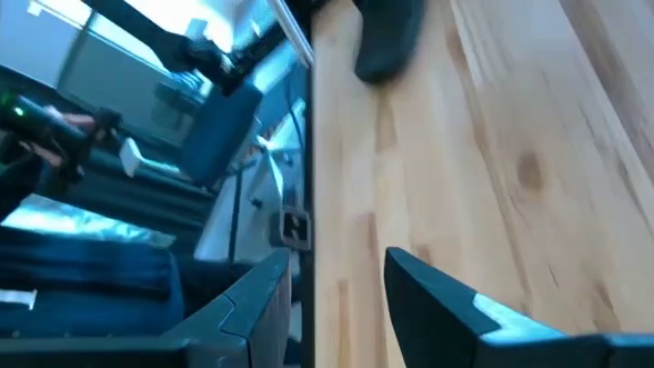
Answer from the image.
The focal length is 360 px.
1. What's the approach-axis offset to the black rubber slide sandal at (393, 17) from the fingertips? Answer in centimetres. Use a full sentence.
The approach-axis offset between the TCP and the black rubber slide sandal at (393, 17) is 40.2 cm.
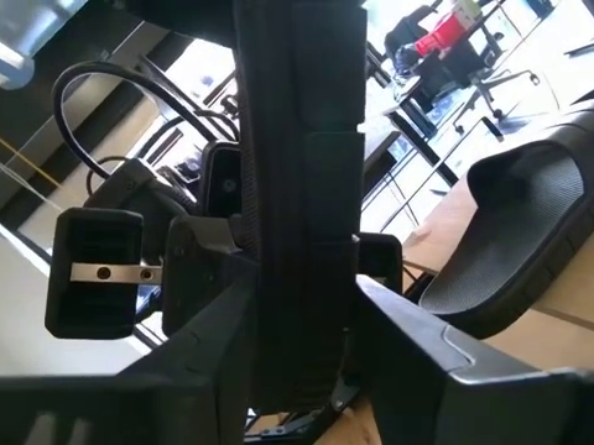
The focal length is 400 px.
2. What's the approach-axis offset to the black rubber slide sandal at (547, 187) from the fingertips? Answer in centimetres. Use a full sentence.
The approach-axis offset between the TCP and the black rubber slide sandal at (547, 187) is 18.7 cm.
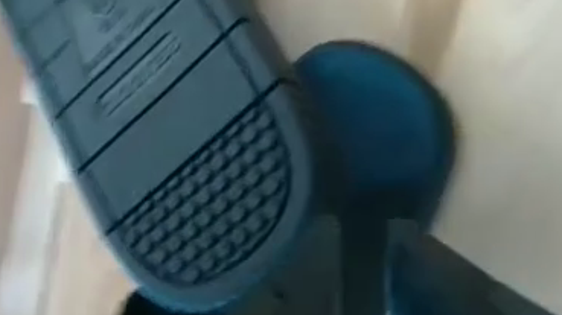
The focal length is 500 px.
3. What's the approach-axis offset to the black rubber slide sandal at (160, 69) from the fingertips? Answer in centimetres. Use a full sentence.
The approach-axis offset between the TCP and the black rubber slide sandal at (160, 69) is 7.5 cm.
